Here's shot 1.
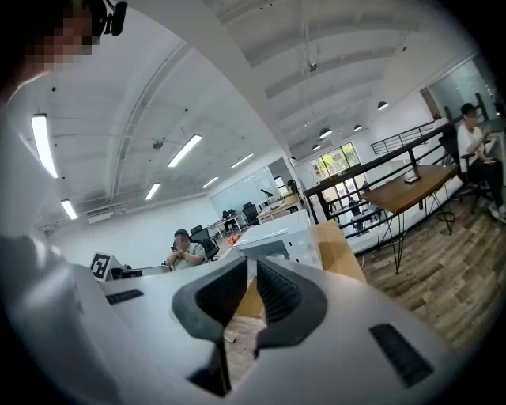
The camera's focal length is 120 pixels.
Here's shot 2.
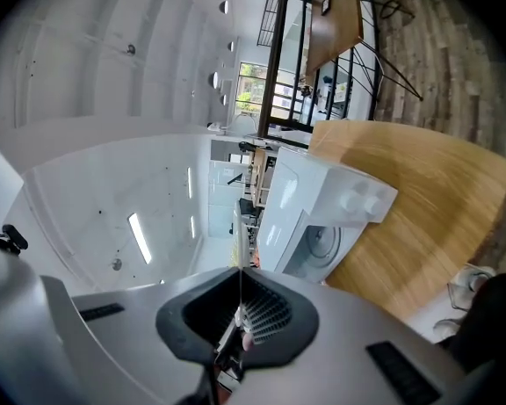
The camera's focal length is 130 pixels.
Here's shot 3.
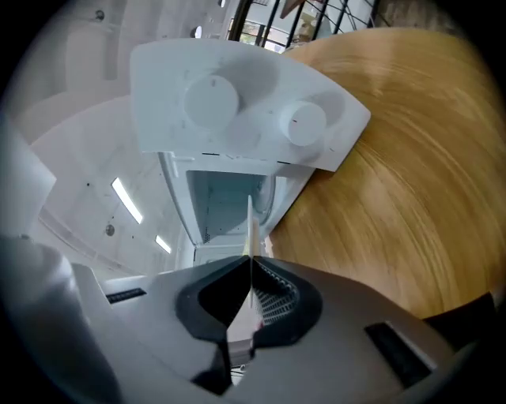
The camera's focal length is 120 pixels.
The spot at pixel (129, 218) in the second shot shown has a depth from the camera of one hundred sixty-one centimetres.
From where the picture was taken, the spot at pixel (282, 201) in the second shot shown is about thirty-seven centimetres away.
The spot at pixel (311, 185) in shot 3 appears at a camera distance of twenty-two centimetres.
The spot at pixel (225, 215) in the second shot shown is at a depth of five hundred eighty-two centimetres.
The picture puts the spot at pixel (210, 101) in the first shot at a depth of two hundred eighteen centimetres.
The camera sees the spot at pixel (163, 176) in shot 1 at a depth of four hundred three centimetres.
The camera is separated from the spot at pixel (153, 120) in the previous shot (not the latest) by one hundred nine centimetres.
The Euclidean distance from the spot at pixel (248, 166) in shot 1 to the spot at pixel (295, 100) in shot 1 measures three hundred forty-seven centimetres.
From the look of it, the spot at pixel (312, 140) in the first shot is five hundred twenty-six centimetres from the camera.
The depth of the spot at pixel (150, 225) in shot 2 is three hundred fifteen centimetres.
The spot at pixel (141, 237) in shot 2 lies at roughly one hundred ninety-one centimetres from the camera.
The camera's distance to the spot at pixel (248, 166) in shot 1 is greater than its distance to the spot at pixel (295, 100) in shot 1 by two hundred eighty centimetres.
